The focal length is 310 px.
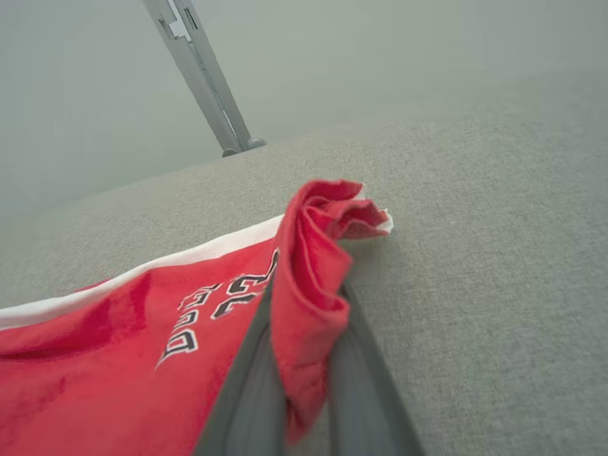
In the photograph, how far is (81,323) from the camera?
0.17m

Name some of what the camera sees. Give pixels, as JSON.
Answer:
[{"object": "red cloth", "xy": [306, 297]}]

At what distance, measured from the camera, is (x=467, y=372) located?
0.450 feet

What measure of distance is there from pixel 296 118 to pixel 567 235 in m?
0.58

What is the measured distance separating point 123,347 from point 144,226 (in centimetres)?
15.4

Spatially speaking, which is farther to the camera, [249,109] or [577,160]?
[249,109]

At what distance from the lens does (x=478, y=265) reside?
0.559ft

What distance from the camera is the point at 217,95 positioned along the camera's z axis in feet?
2.10

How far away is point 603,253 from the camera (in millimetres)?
157

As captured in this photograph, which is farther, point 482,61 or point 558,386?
point 482,61

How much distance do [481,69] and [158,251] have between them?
66.6 cm

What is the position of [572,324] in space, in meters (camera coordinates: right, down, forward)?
(0.120, 0.043, 0.139)

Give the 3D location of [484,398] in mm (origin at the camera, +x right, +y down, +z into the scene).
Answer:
(75, 70, 129)

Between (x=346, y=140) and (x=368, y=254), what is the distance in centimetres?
16.0

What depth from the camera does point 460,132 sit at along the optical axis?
267 millimetres

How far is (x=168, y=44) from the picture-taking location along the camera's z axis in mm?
570

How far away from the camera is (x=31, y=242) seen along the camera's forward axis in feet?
1.17

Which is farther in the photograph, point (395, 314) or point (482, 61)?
point (482, 61)
